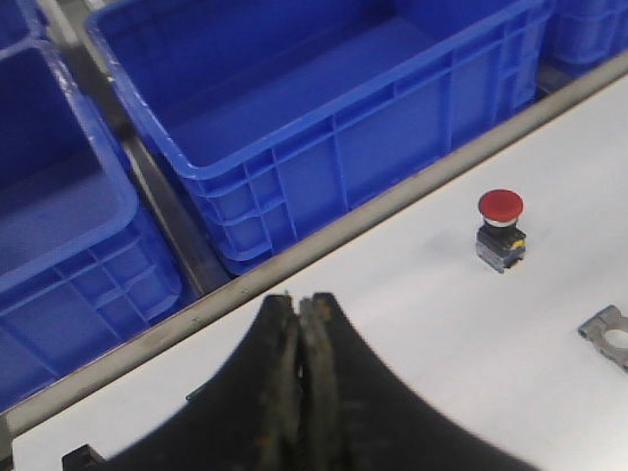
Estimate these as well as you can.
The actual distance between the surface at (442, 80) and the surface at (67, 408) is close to 46.9 centimetres.
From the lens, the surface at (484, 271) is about 56.2 centimetres away.
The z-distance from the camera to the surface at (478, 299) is 54.4 centimetres.
